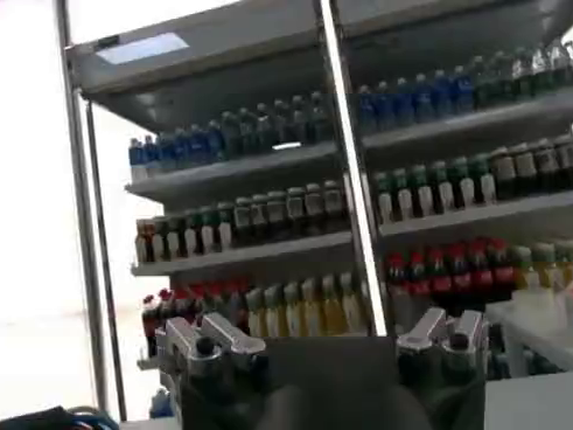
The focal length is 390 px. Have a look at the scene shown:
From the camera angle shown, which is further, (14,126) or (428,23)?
(14,126)

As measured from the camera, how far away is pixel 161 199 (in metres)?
1.817

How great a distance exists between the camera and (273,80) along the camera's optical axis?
63.06 inches

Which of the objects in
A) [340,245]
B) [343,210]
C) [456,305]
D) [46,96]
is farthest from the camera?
[46,96]

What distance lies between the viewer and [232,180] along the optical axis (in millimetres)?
1651

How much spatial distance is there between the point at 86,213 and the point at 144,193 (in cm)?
85.0

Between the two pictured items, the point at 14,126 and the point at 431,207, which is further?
the point at 14,126

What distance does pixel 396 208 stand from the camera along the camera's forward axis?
140.8cm

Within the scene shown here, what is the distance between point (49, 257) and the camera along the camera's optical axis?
7.849 ft

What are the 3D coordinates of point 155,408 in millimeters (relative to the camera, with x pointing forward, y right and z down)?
(1492, -500, 740)

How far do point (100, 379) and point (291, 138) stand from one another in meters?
1.742

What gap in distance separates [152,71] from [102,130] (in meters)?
1.058

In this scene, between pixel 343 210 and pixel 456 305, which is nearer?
pixel 456 305

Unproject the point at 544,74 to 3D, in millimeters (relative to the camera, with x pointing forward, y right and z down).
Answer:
(1349, 939, -512)

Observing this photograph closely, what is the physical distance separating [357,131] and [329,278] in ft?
1.781

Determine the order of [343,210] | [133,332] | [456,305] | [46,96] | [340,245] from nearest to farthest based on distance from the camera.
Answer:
[456,305] < [343,210] < [340,245] < [133,332] < [46,96]

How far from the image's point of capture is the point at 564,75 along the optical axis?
52.65 inches

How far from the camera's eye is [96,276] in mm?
2290

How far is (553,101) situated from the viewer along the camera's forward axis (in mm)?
1304

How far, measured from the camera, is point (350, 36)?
1.380 m

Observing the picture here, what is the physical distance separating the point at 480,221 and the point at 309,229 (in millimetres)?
733

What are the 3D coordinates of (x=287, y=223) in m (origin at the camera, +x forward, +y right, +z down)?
(1.496, 0.007, 0.034)

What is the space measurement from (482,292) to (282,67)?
3.640ft
